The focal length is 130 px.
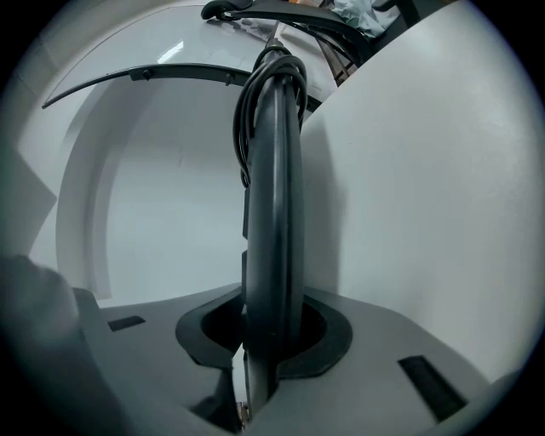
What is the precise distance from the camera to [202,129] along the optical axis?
0.423m

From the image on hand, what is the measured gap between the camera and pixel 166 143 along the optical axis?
372 mm

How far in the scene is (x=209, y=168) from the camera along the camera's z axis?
437 mm

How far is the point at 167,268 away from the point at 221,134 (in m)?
0.559

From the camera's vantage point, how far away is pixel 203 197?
429 millimetres

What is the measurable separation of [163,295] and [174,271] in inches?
4.64

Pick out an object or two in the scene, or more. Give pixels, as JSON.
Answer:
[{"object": "keyboard", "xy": [272, 212]}]

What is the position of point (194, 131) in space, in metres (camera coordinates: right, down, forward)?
(-0.311, -0.347, 0.412)

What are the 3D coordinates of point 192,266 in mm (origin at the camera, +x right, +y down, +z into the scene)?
(-286, 176, 405)

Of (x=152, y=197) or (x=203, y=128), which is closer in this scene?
(x=152, y=197)

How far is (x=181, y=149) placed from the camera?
1.301ft

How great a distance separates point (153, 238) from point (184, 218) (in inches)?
5.43

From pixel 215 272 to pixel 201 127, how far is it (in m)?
0.580

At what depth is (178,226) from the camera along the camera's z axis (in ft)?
1.290

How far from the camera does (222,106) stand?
45.1 cm

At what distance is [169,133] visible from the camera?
372mm

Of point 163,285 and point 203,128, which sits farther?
point 203,128
